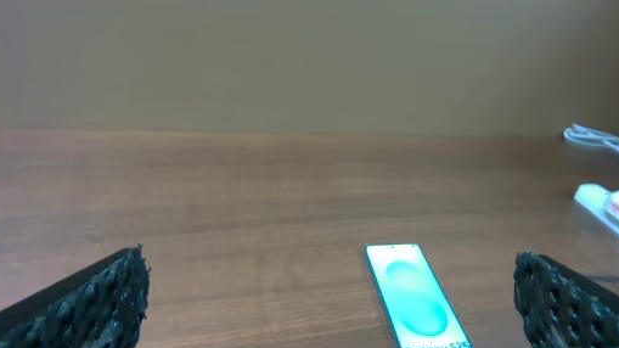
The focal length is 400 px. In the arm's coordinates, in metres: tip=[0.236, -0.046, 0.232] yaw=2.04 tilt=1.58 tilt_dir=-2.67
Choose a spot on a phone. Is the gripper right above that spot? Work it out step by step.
Phone: at (420, 314)
Going straight down, the gripper lands: below the image
Offset right in the image ≈ 0.123 m
Offset up in the image ≈ 0.200 m
Image right, in the arm's axes = (cos(yaw), sin(yaw)) = (cos(2.04), sin(2.04)) = (-0.452, 0.892)
Image up, in the arm's axes = (-sin(yaw), cos(yaw)) = (-0.892, -0.452)
Move = offset right × image right + offset up × image up = 0.123 × (-0.452, 0.892) + 0.200 × (-0.892, -0.452) = (-0.234, 0.019) m
Target = tip + move = (0.236, -0.046) + (-0.234, 0.019) = (0.002, -0.027) m
Distance to move = √((-0.234)² + 0.019²) = 0.235 m
Lined up (within 0.02 m)? 0.235 ≥ 0.02, so no
